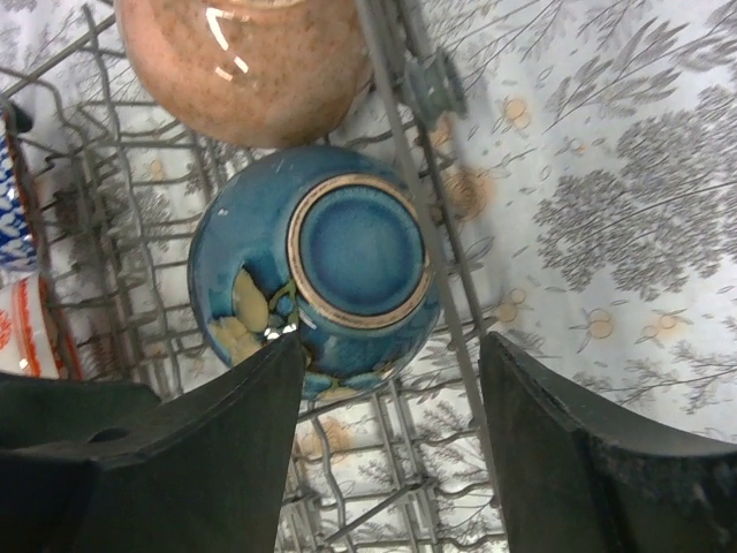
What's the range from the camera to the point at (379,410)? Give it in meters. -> Maybe 0.296m.
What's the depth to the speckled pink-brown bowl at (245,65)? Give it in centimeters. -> The camera is 21.1cm from the speckled pink-brown bowl at (245,65).
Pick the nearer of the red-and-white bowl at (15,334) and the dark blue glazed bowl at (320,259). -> Pretty sure it's the dark blue glazed bowl.
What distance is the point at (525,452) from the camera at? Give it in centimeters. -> It's roughly 9.5cm from the lens.
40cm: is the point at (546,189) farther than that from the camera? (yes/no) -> no
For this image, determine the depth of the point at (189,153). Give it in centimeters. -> The depth is 35.3cm.
